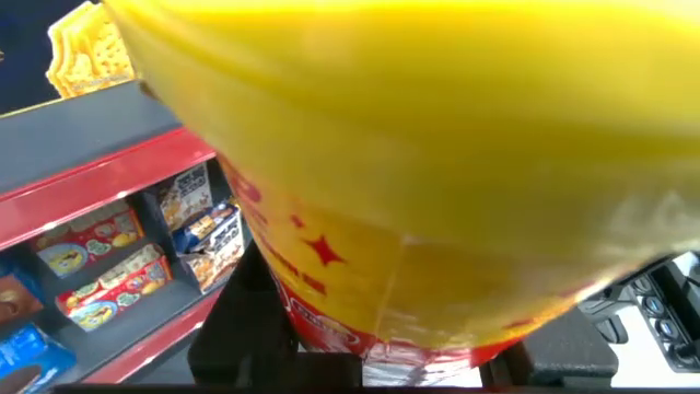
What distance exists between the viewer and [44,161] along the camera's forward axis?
0.285m

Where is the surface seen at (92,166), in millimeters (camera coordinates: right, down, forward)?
(-216, -29, 298)

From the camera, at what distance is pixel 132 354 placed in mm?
549

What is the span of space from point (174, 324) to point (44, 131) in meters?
0.389

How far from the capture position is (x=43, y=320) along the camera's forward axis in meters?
0.510

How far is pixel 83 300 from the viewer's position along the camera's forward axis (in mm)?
521

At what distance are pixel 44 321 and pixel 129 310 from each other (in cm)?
10.6

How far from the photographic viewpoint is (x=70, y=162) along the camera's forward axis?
0.292 m

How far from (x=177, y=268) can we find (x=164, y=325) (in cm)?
9.4

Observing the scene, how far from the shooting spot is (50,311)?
1.694 feet

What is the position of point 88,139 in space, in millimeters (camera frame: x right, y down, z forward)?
(-228, -54, 310)

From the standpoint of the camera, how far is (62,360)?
495 mm

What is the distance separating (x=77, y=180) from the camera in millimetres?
293

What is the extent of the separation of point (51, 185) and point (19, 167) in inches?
0.99

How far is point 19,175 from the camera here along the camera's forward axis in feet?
0.892

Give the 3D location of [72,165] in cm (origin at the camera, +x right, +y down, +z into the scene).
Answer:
(-22.7, -3.0, 29.1)
